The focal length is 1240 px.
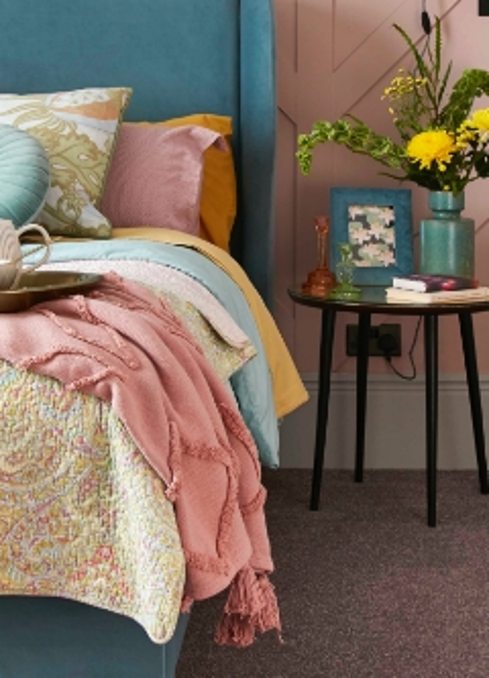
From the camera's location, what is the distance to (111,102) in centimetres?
315

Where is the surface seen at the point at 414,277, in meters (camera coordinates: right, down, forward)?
(0.43, -0.15, 3.10)

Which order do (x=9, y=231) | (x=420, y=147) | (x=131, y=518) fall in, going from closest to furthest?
(x=131, y=518), (x=9, y=231), (x=420, y=147)

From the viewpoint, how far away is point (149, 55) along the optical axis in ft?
11.3

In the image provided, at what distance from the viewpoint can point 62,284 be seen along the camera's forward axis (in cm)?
180

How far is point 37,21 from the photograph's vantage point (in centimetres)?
343

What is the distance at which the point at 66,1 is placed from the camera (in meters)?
3.43

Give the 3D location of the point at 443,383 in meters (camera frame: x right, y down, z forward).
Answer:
(0.58, 0.13, 3.58)

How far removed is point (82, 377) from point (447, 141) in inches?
74.1

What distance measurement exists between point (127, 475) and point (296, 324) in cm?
217

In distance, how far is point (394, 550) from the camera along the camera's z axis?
2.74 metres

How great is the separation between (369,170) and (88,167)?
0.96 m

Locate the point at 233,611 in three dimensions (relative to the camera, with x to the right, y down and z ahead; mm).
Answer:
(-15, 364, 1643)

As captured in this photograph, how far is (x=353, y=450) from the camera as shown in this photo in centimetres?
359

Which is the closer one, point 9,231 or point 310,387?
point 9,231

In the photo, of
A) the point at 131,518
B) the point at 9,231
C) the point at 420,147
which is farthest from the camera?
the point at 420,147

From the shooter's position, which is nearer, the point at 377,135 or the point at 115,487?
the point at 115,487

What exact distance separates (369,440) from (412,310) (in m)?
0.71

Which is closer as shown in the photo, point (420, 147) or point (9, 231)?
point (9, 231)

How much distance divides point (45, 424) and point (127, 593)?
0.22 meters

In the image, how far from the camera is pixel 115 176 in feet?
10.2

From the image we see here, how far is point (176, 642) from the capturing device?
1672 millimetres

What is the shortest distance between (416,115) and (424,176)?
10.2 inches
